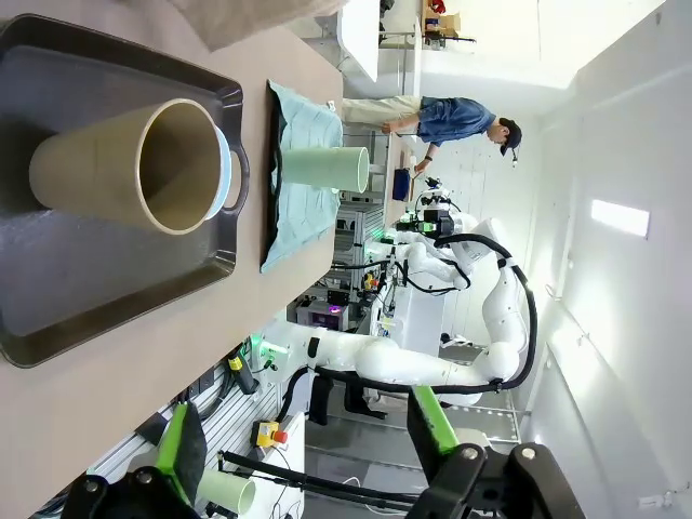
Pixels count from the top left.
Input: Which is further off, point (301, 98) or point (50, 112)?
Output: My answer is point (301, 98).
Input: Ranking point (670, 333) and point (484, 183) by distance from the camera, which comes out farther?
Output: Looks like point (484, 183).
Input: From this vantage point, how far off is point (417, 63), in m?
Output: Depth: 3.09 meters.
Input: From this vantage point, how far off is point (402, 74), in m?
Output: 3.47 meters or so.
